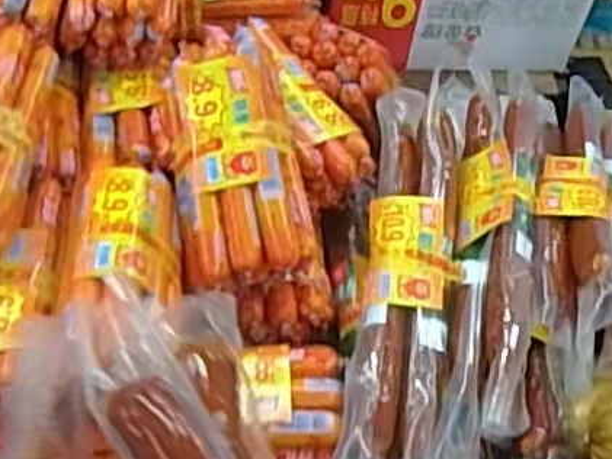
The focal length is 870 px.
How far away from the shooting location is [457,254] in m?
0.596

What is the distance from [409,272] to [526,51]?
38.8cm

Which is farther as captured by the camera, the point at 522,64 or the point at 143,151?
the point at 522,64

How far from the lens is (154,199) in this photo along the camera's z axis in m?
0.540

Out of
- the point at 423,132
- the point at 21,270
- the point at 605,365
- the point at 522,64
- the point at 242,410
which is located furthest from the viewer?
the point at 522,64

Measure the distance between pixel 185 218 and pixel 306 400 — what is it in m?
0.137

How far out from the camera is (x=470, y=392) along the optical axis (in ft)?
1.737

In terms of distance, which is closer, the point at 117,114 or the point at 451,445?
the point at 451,445

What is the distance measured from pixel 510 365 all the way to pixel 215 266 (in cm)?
18.9

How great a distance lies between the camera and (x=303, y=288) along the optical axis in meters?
0.577

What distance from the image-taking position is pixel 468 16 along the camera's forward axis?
2.671 feet

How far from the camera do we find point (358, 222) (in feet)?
2.111

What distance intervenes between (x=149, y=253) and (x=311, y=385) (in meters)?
0.126

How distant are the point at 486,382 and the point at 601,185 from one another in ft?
0.682

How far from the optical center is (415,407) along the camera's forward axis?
52.1 cm

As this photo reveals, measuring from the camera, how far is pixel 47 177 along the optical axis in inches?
22.09

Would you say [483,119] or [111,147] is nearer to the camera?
[111,147]

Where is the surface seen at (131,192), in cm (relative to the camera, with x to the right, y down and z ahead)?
(-10.5, -2.3, 52.8)

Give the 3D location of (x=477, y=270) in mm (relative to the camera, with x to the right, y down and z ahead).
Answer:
(114, 27, 575)

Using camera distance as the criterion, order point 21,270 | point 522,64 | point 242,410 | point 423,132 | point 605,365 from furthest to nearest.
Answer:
point 522,64 → point 423,132 → point 605,365 → point 21,270 → point 242,410

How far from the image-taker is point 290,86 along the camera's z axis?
24.41 inches

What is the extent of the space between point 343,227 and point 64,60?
0.770 ft

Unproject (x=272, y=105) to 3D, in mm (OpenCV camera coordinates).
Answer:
(-22, -82, 571)
